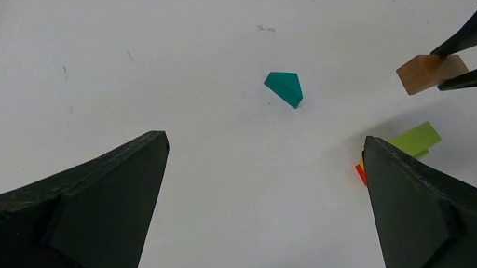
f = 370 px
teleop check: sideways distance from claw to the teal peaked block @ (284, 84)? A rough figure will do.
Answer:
Just about 12mm right.
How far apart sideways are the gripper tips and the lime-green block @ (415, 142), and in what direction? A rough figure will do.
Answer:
That's 146mm right.
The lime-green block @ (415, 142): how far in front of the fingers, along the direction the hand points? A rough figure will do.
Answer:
126mm or so.
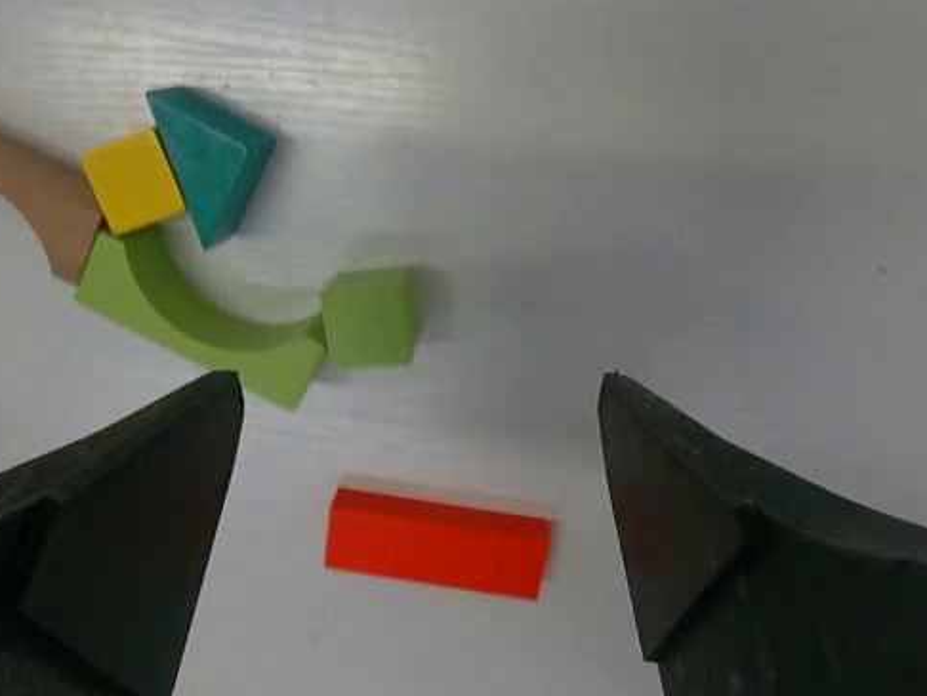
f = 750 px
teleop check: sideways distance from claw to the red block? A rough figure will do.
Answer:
Just about 11mm left.
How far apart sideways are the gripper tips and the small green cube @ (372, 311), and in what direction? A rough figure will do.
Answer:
That's 16mm left.
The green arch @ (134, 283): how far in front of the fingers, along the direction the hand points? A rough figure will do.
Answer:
63mm or so.
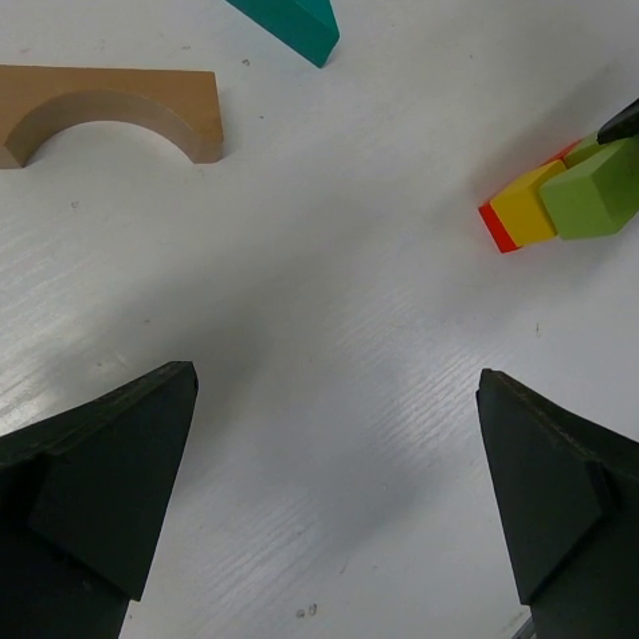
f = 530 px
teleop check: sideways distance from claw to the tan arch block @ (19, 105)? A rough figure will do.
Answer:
Just about 98mm left.
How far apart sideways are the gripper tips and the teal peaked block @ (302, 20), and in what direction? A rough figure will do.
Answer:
That's 15mm left.
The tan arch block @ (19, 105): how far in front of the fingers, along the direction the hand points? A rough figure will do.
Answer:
70mm or so.
